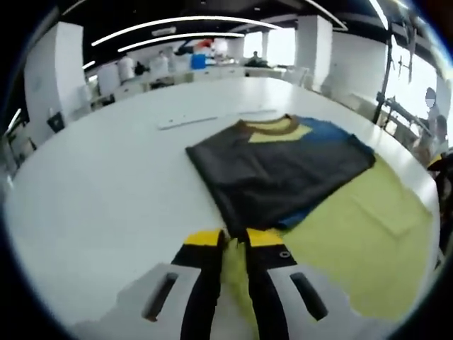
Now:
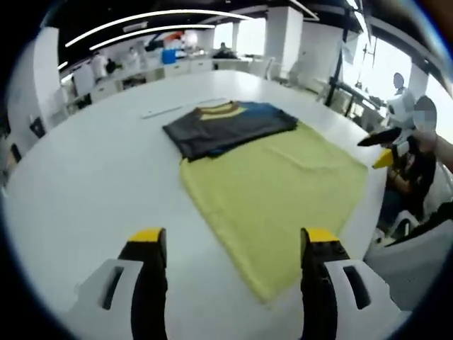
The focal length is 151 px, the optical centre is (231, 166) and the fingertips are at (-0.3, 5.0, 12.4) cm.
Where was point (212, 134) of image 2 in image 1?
[275, 175]
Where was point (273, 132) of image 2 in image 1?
[357, 174]
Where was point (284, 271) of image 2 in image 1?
out of view
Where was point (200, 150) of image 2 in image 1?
[260, 216]
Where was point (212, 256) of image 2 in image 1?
out of view
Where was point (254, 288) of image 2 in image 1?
out of view
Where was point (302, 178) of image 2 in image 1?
[399, 252]
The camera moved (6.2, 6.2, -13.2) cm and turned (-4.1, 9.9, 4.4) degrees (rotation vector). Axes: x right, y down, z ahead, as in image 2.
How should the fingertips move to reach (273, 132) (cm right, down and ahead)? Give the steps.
Match in image 1: (357, 174)
Lens distortion: too large to triangulate
Depth ≈ 33.1 cm
Right of the camera ≈ 9.5 cm
Down from the camera ≈ -7.8 cm
Offset = (right, down, depth) - fingertips = (9.5, -7.8, 33.1) - (-0.3, 5.0, 12.4) = (9.8, -12.8, 20.7) cm
Between the fingers? no
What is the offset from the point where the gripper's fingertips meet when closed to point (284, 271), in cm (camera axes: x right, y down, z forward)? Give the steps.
Match in image 1: out of view, so can't triangulate
Depth ≈ 13.2 cm
Right of the camera ≈ 6.0 cm
Down from the camera ≈ 11.8 cm
Offset = (right, down, depth) - fingertips = (6.0, 11.8, 13.2) - (-0.3, 5.0, 12.4) = (6.3, 6.8, 0.8) cm
Between the fingers? no
